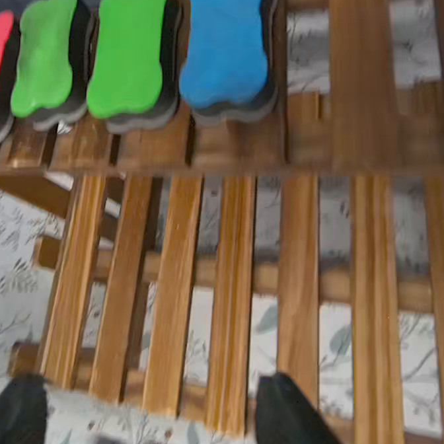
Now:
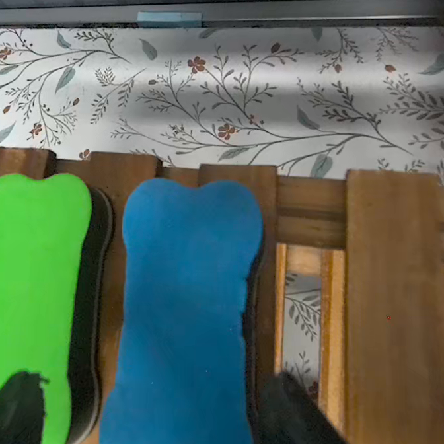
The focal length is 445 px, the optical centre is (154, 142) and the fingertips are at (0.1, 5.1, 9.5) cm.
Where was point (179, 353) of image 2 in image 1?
[223, 30]
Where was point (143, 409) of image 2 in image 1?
[203, 60]
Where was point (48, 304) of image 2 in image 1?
[146, 33]
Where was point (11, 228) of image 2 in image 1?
[121, 7]
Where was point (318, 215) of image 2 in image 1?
out of view
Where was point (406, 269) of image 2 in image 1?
out of view
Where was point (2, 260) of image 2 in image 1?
[117, 21]
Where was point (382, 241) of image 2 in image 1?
out of view
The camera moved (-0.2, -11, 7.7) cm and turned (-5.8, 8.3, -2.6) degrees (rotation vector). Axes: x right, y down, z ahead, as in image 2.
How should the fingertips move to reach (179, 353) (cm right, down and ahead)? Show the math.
In image 1: (223, 30)
Lens distortion: small, but non-square pixels can throw off triangulation
Estimated depth ≈ 10.9 cm
Right of the camera ≈ 0.6 cm
Down from the camera ≈ 4.8 cm
Offset = (right, down, depth) − fingertips = (0.6, 4.8, 10.9) − (0.1, 5.1, 9.5) = (0.5, -0.3, 1.4) cm
Between the fingers? maybe
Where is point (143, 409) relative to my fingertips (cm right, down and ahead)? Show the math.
In image 1: (203, 60)
Lens distortion: small
Without the rotation = (203, 60) rotated by (5.8, -8.3, 2.6) degrees = (143, 14)
Parallax in y = 14 − 409 = -395 px
Pixels from centre = 14 − 142 = -128 px
Depth = (focal length × move down − pixels from centre × move ahead) ÷ parallax = (445 × (-11) − (-128) × 7.7) ÷ (-395) = (-4895 − (-985.6)) ÷ (-395) = -3909.4 ÷ (-395) = 9.9 cm
Right of the camera ≈ -0.2 cm
Down from the camera ≈ 5.5 cm
Offset = (right, down, depth) − fingertips = (-0.2, 5.5, 9.9) − (0.1, 5.1, 9.5) = (-0.3, 0.4, 0.4) cm
Between the fingers? yes
